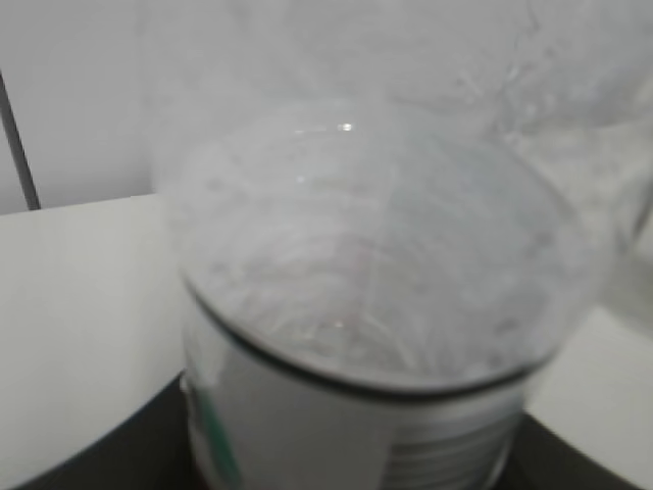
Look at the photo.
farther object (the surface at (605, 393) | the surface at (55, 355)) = the surface at (605, 393)
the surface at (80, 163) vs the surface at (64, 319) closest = the surface at (64, 319)
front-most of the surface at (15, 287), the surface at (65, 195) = the surface at (15, 287)
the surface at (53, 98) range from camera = 33.9 centimetres
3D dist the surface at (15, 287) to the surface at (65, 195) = 13.1 centimetres
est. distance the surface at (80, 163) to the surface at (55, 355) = 18.2 centimetres
